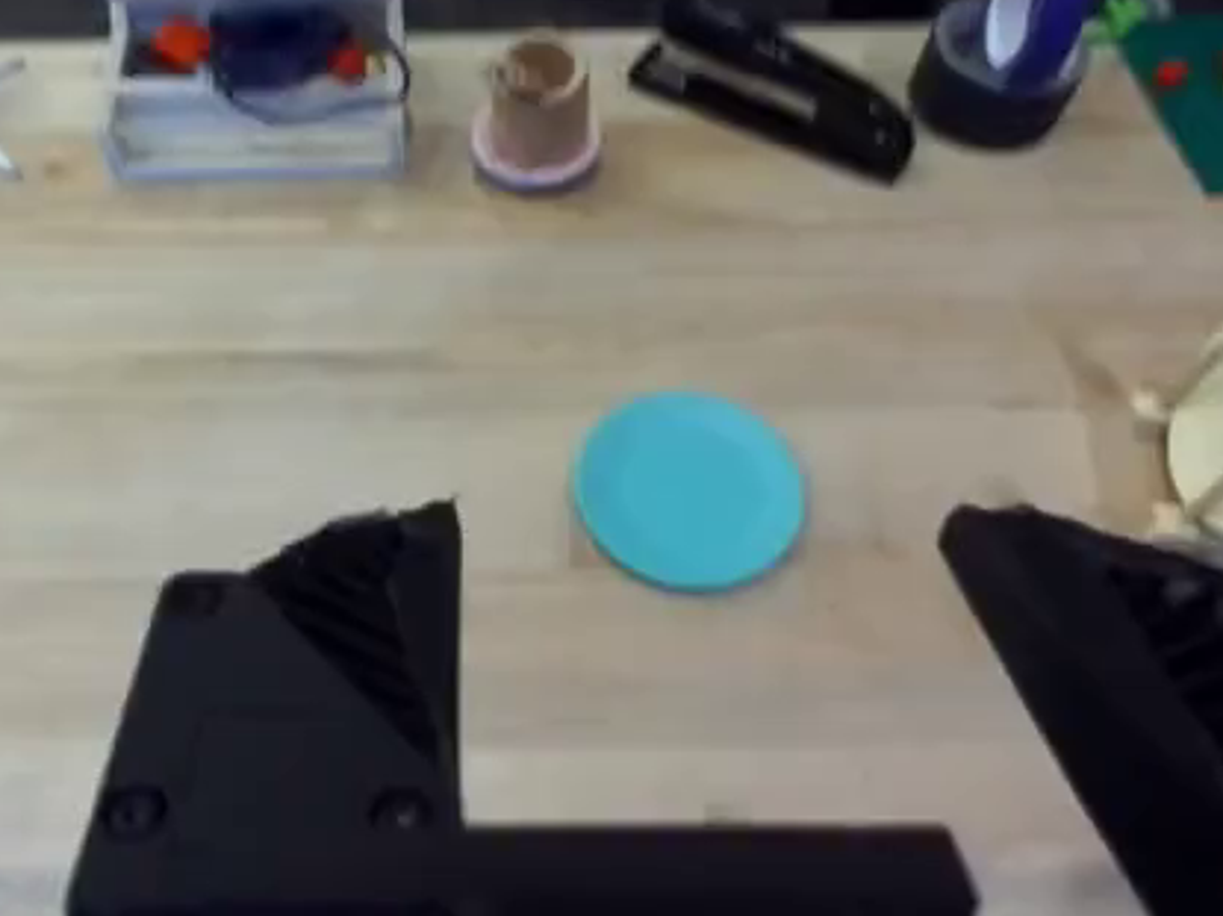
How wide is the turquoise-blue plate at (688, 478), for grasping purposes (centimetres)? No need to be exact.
Around 12 centimetres, I'd say.
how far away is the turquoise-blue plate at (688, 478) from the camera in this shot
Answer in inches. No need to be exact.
Looks like 22 inches.
